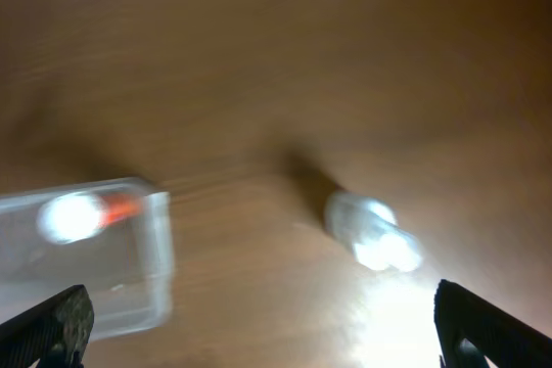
What left-right shift would put the TCP in line with the container located at x=0, y=266? (Unit: inches) A rough figure will do. Use signs: + is left.
11

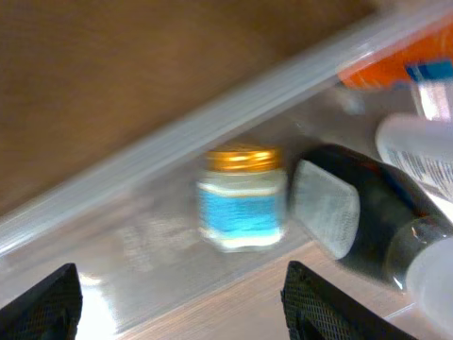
What left-right shift would put the TCP in line with the white bottle located at x=436, y=149? (Unit: inches) A rough figure will do. Use signs: + is left.
-5

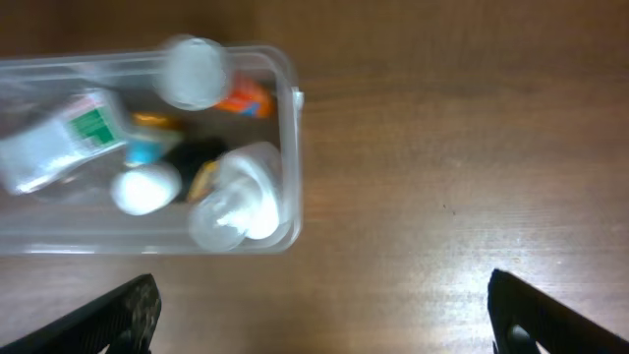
What left-right shift would put the TCP in line with the container located at x=66, y=219? (Unit: inches) A rough figure will do. Count left as positive.
10

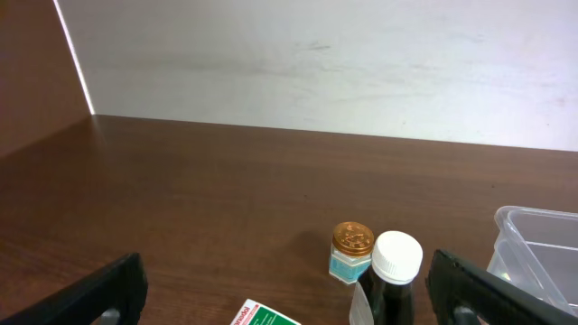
What left-right shift would put the TCP in line with the white cap located at x=398, y=253? (Unit: inches) A rough figure will do. Use signs: + is left.
-3

